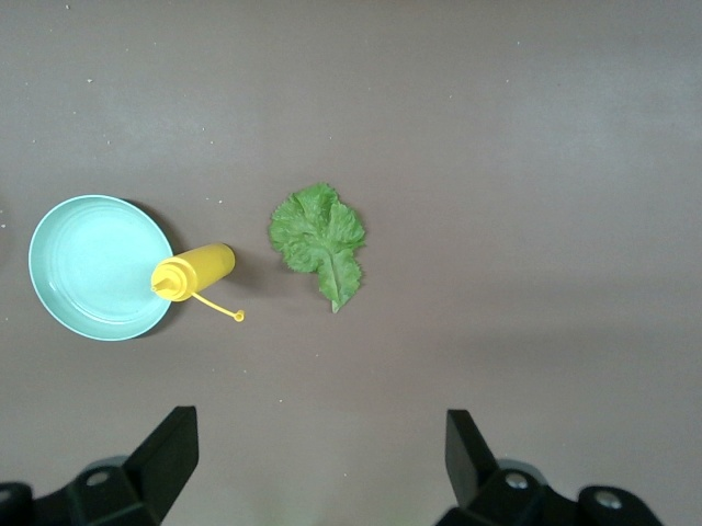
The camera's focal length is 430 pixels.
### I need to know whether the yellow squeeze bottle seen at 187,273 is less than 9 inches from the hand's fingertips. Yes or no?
No.

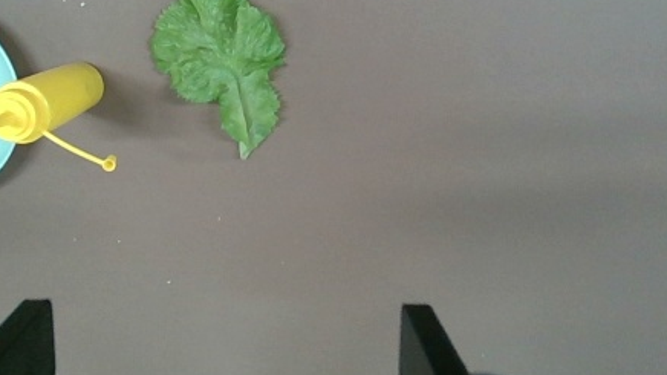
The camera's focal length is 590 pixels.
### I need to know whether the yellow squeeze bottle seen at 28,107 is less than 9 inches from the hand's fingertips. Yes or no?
No.

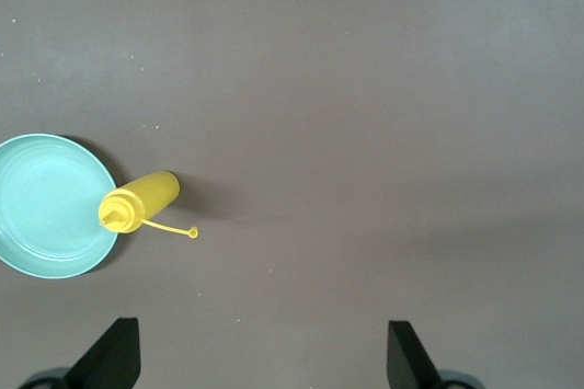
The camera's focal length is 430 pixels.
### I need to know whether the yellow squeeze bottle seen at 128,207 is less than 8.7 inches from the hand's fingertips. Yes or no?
No.

